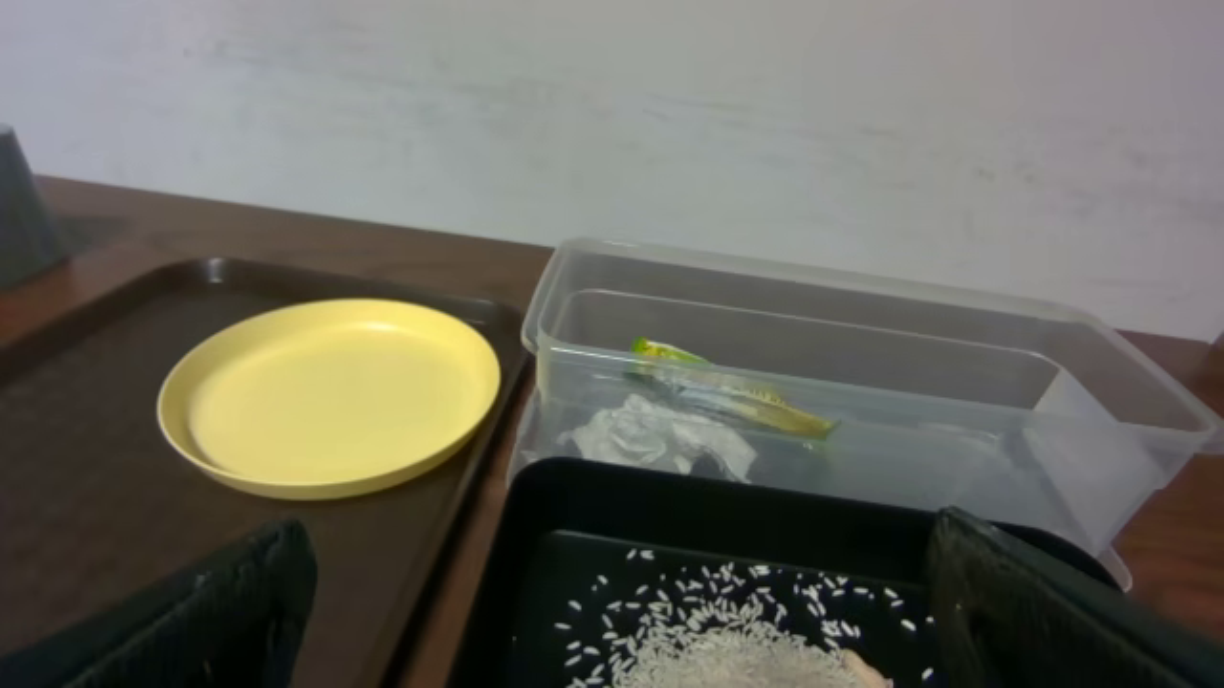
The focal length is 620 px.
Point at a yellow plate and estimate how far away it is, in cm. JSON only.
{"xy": [329, 398], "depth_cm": 37.6}
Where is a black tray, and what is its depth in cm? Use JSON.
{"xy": [117, 515], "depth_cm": 29.0}
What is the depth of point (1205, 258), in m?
0.55
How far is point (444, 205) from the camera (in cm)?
60.3
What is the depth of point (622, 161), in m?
0.56
